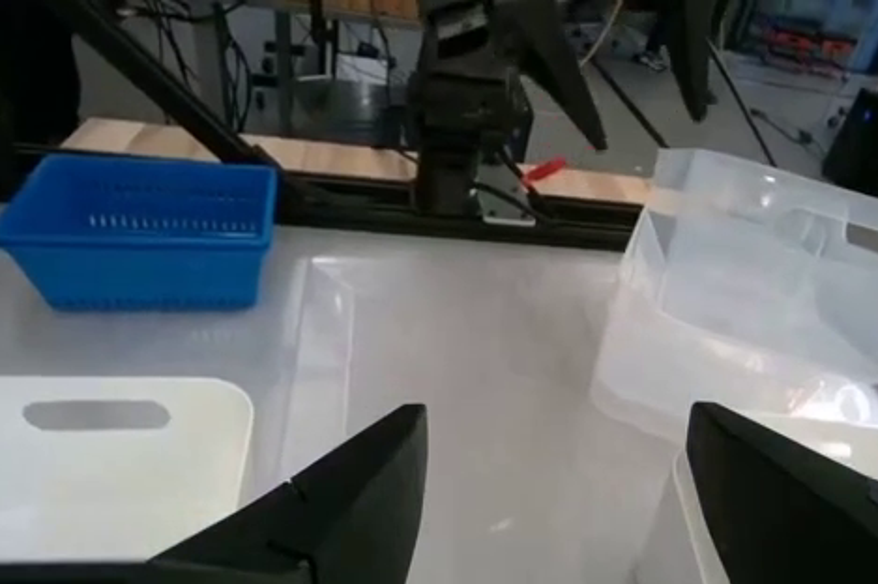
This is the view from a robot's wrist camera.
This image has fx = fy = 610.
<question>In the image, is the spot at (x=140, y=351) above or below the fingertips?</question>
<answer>above</answer>
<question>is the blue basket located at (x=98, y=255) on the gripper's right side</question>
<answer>no</answer>
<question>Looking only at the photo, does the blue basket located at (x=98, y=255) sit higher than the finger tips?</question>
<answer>yes</answer>
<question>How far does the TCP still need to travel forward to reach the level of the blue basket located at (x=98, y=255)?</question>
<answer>267 millimeters</answer>
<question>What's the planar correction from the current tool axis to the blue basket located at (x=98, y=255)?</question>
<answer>left: 268 millimeters, down: 30 millimeters</answer>
